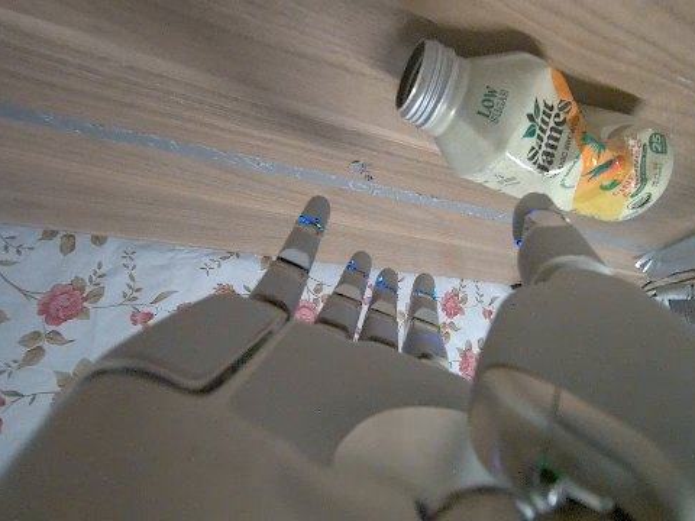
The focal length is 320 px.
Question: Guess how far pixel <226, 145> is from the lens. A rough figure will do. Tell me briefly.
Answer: The z-distance from the camera to pixel <226, 145> is 27 cm.

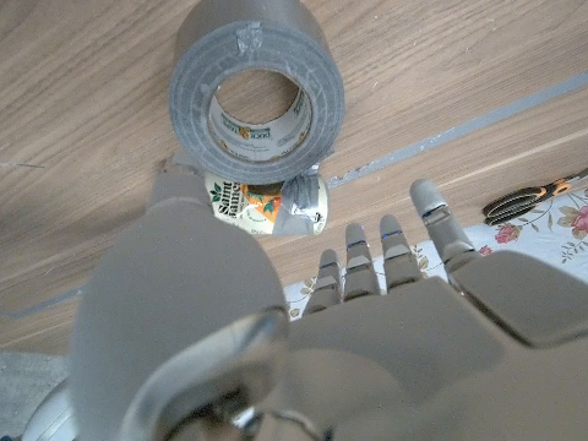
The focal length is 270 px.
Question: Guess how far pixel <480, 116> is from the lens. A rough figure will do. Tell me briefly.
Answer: The z-distance from the camera to pixel <480, 116> is 31 cm.

